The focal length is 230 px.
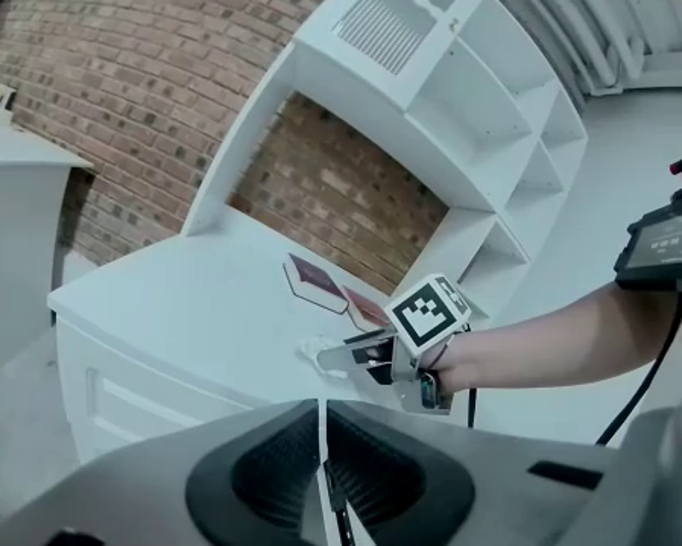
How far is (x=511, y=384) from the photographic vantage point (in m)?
0.200

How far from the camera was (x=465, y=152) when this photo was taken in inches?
31.07

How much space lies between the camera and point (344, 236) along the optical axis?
865 millimetres

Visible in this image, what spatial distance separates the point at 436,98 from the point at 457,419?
1.003 metres

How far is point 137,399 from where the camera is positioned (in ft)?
0.601

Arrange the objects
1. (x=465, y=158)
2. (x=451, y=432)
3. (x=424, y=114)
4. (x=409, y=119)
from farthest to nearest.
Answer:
(x=465, y=158), (x=424, y=114), (x=409, y=119), (x=451, y=432)

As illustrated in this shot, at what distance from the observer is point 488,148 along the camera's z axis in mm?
746

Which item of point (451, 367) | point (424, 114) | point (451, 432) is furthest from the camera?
point (424, 114)

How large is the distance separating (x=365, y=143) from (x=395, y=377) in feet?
2.585

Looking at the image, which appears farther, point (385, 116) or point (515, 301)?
point (515, 301)

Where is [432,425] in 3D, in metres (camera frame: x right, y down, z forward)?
(0.034, 0.055, 0.072)

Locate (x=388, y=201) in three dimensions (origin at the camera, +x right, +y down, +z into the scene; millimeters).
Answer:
(181, -274, 858)

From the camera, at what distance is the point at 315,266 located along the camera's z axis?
753 mm

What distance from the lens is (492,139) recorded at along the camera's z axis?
2.424ft

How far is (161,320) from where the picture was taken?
0.732 ft

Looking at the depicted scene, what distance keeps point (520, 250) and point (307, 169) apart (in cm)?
79.0

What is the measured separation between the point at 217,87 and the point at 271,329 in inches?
32.27

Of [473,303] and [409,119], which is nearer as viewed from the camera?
[409,119]

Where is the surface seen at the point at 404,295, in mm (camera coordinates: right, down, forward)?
(71, 25, 250)

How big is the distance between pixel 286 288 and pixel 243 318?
229 millimetres

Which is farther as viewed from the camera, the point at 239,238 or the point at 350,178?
the point at 350,178

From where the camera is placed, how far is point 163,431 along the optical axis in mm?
204

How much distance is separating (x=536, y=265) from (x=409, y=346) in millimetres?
1113
